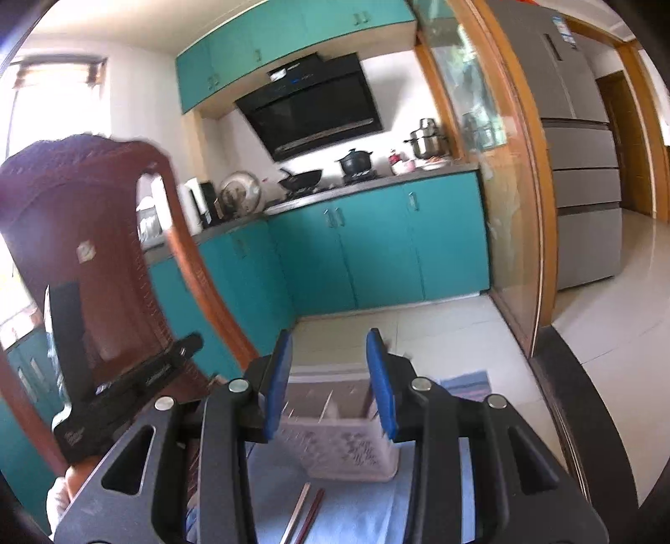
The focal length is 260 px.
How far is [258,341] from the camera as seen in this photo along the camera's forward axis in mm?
1307

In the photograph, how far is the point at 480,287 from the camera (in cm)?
141.1

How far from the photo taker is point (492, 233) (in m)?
1.239

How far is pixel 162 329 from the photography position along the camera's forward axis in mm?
311

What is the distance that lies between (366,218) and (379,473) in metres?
1.310

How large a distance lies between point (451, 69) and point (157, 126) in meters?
1.916

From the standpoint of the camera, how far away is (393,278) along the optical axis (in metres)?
1.527

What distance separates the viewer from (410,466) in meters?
0.269

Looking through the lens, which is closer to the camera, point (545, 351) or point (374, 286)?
point (545, 351)

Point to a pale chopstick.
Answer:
[297, 513]

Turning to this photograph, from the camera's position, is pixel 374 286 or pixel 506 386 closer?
pixel 506 386

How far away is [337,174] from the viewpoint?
179.7 centimetres

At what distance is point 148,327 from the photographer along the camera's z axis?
0.976ft

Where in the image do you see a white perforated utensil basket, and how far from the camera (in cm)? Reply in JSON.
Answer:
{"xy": [348, 448], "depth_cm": 25.1}

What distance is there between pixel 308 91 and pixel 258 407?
1860mm

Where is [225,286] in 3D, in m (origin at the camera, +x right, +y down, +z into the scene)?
(-0.499, 0.068, 1.133)

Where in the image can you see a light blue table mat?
(360, 511)

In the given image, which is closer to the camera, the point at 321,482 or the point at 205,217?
the point at 321,482

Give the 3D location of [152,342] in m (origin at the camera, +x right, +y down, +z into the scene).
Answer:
(-0.258, 0.102, 0.295)

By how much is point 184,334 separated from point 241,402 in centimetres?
97.9
